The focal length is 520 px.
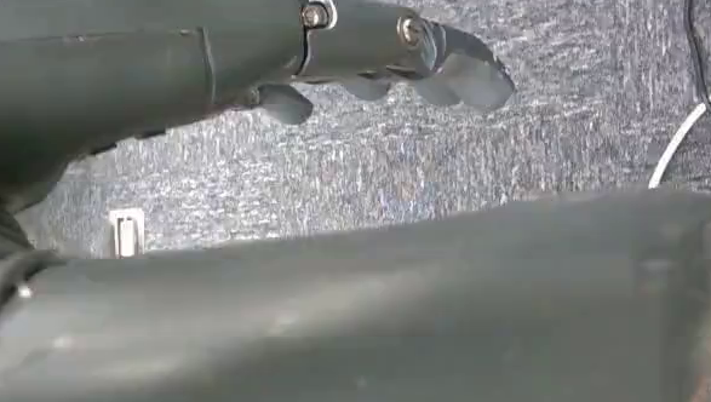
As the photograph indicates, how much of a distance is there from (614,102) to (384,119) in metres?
0.223

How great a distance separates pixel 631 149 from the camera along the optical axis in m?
0.426

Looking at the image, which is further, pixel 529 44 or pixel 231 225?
pixel 231 225

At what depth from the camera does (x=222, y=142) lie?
27.42 inches

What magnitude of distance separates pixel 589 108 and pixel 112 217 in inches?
28.22

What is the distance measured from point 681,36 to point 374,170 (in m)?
0.299

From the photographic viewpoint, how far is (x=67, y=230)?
35.74 inches

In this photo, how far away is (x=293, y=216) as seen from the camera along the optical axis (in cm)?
62.9

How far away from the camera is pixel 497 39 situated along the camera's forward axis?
19.08 inches

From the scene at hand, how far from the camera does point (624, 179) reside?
0.429m

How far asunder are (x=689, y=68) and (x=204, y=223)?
22.78 inches

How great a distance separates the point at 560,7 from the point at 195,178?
0.502 metres

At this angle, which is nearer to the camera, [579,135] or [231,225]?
[579,135]

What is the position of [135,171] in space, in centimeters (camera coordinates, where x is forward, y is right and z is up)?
(80.3, -34.0, 4.5)

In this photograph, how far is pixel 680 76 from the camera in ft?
1.330

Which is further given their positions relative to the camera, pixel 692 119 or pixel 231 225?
pixel 231 225

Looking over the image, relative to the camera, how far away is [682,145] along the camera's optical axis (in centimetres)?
40.5

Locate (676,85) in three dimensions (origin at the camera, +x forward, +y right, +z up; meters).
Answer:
(0.407, 0.252, 0.091)

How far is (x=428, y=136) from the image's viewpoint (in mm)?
530

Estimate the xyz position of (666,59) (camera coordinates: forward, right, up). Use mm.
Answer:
(411, 246, 111)

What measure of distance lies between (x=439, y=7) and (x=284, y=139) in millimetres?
238
